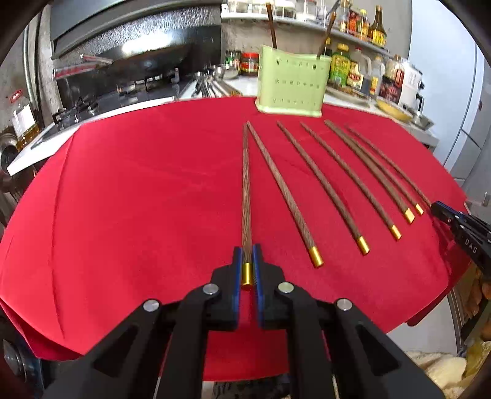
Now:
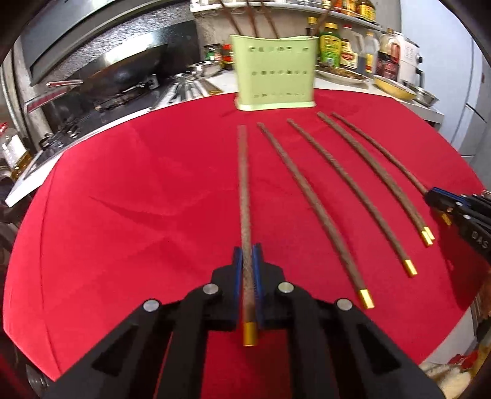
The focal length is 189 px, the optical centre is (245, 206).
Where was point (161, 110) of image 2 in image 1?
[187, 101]
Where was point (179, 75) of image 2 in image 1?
[198, 74]
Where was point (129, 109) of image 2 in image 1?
[151, 96]
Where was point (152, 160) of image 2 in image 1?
[184, 137]
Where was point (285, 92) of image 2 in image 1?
[300, 101]
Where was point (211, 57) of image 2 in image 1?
[230, 62]
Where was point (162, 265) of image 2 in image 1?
[199, 213]
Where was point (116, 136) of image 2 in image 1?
[142, 116]
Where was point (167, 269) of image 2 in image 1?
[203, 215]
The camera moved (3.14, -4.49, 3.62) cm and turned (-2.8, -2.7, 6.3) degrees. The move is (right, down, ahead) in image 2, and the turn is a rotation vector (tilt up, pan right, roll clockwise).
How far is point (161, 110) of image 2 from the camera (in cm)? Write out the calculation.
Match in image 1: (187, 101)
Lens distortion: too large to triangulate
Depth ≈ 34.7 cm
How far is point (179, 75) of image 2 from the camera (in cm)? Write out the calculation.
Match in image 1: (198, 74)
Lens distortion: too large to triangulate
Depth ≈ 55.4 cm
